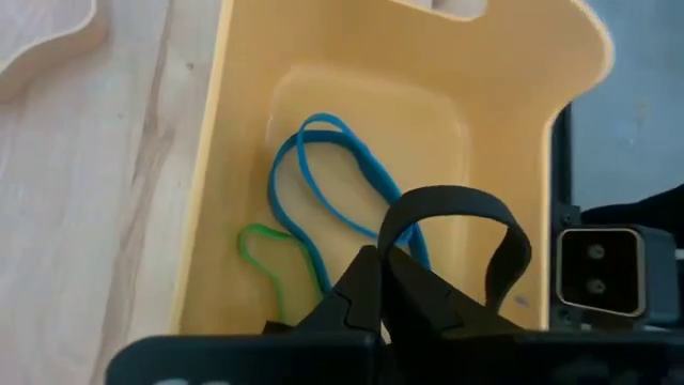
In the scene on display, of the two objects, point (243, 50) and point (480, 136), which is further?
point (480, 136)

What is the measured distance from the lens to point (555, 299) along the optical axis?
19.5 cm

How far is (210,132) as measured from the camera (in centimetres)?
9.0

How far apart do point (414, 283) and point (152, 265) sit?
0.408 feet

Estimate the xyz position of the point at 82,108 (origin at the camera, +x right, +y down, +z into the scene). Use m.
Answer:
(-0.116, -0.039, 0.151)

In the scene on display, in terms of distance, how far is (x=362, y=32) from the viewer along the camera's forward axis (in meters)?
0.154

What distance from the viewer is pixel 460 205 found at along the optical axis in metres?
0.099

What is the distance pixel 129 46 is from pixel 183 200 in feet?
0.251

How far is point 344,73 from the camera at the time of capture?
0.584ft

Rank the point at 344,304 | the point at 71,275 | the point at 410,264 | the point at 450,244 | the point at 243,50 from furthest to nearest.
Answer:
the point at 450,244
the point at 71,275
the point at 243,50
the point at 410,264
the point at 344,304

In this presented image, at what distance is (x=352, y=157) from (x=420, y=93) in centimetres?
5.3

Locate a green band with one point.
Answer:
(262, 257)

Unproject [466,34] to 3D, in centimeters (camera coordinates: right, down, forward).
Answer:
(5.3, -7.0, 15.0)

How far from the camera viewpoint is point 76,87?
15.2 cm

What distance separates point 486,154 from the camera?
0.592ft

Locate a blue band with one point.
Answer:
[321, 176]

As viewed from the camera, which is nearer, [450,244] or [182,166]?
[182,166]

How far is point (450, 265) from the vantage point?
0.598 ft

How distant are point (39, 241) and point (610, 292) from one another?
0.854 ft
